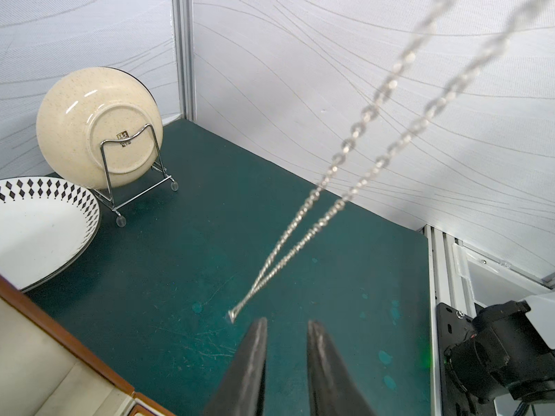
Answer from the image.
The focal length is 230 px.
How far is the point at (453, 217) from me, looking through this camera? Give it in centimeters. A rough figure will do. 52 cm
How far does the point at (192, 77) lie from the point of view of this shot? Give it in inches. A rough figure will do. 25 in
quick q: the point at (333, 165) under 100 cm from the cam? Yep
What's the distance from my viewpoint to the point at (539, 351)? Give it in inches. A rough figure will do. 9 in
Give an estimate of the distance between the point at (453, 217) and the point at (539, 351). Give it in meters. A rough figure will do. 0.33 m
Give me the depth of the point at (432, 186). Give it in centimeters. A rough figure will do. 50 cm
